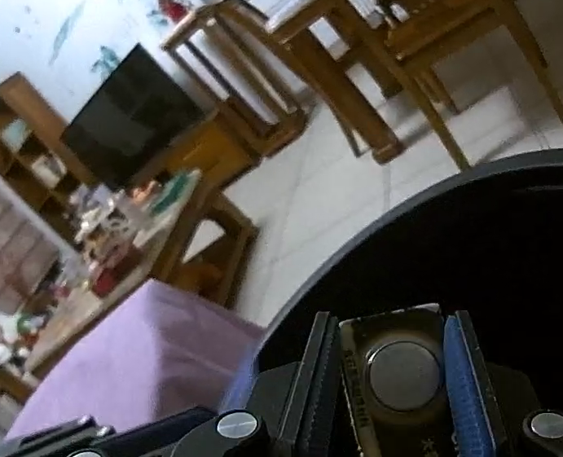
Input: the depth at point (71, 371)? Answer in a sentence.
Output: By my estimate, point (71, 371) is 0.64 meters from the camera.
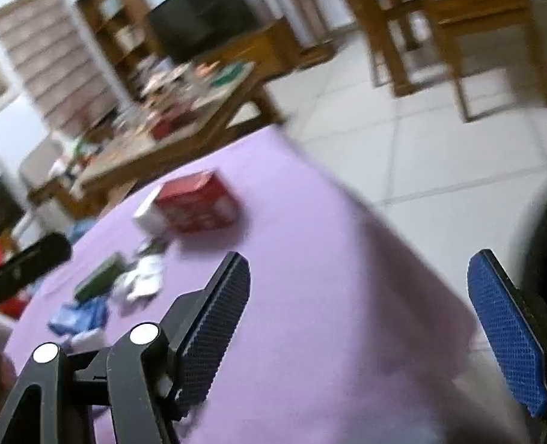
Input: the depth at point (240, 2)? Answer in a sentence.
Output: By my estimate, point (240, 2) is 3.06 meters from the camera.
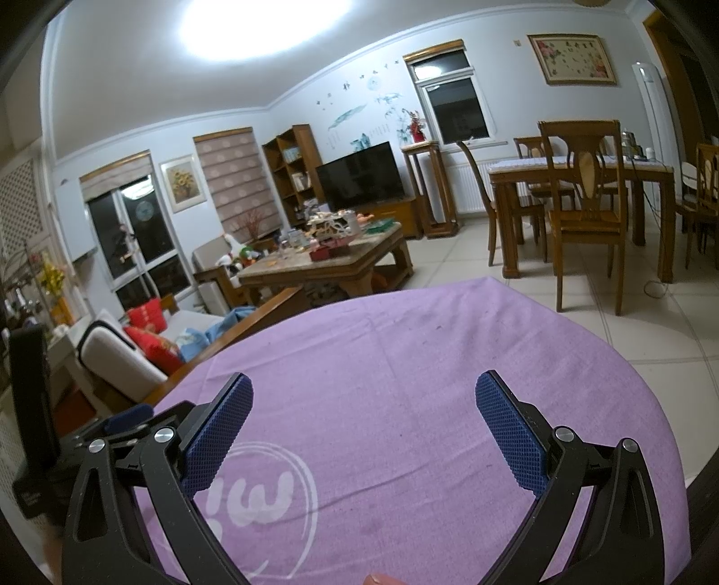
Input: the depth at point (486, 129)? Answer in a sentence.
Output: By my estimate, point (486, 129) is 2.68 meters from the camera.
